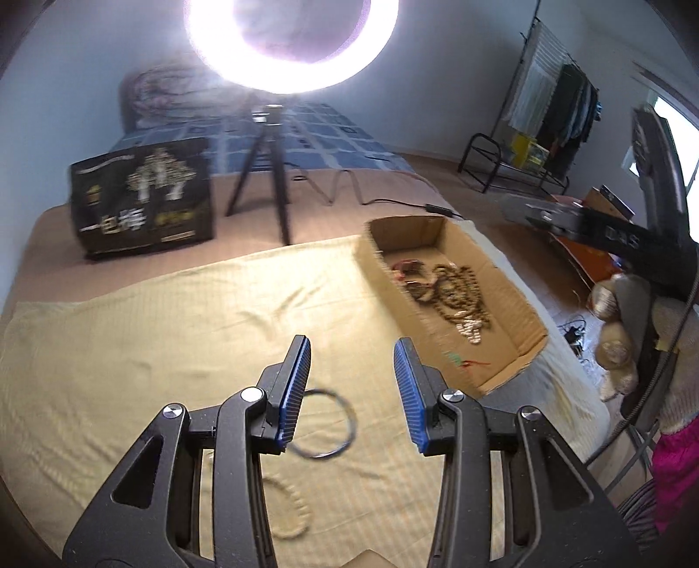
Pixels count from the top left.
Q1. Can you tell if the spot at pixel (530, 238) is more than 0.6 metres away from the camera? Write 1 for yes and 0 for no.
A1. 1

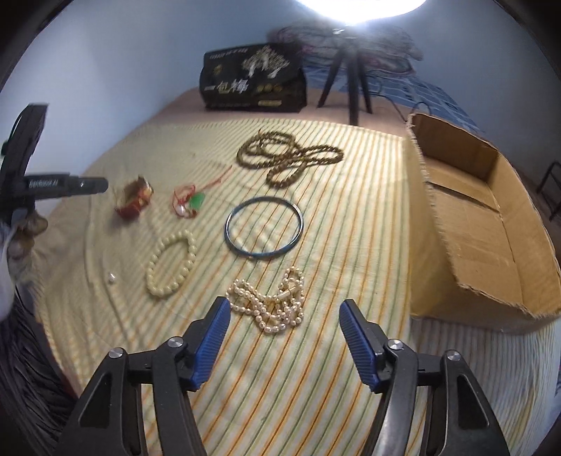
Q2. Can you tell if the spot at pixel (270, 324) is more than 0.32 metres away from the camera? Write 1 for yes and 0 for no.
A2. 0

